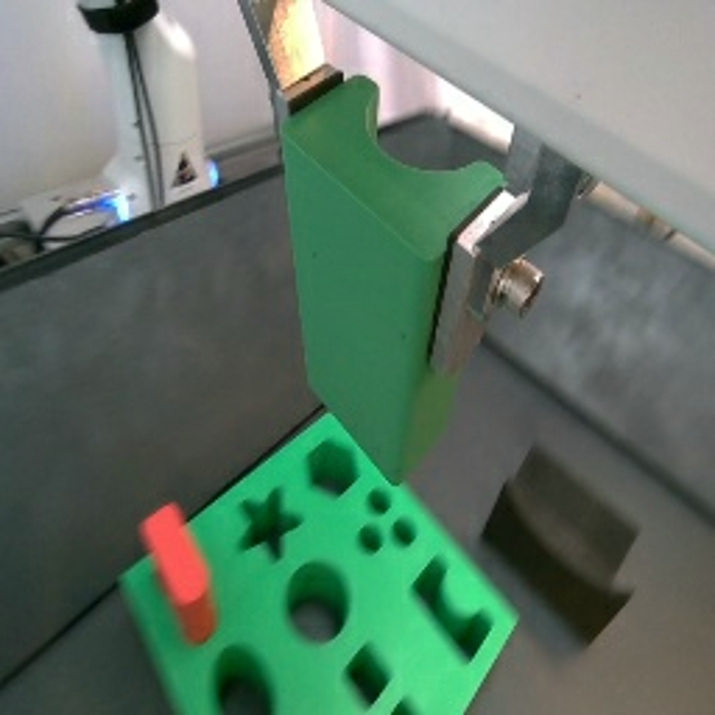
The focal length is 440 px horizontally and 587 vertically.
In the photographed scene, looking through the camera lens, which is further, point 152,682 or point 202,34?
point 202,34

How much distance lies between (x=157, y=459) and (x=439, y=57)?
40.2 centimetres

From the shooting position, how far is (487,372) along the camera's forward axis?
2.005 feet

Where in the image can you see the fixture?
[565, 540]

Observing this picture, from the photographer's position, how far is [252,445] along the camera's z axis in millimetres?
472

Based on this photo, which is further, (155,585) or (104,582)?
(104,582)

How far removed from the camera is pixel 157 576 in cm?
34.7

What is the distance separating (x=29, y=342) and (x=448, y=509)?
40.9 cm

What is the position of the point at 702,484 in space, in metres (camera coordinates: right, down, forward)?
(0.418, 0.110, 0.512)

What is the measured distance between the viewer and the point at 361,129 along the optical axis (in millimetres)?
130

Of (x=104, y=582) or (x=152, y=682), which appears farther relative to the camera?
(x=104, y=582)

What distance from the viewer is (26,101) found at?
708 mm

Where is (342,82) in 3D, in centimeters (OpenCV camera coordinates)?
(-0.2, -6.8, 14.2)

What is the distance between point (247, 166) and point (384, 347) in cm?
85.6

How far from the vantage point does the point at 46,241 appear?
614mm

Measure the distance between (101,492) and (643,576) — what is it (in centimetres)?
53.9

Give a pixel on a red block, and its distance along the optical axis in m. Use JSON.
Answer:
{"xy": [177, 568], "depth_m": 0.299}

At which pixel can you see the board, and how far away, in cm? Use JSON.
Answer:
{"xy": [325, 601], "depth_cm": 39.7}

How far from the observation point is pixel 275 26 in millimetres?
124

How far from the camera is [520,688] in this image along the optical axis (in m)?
0.378
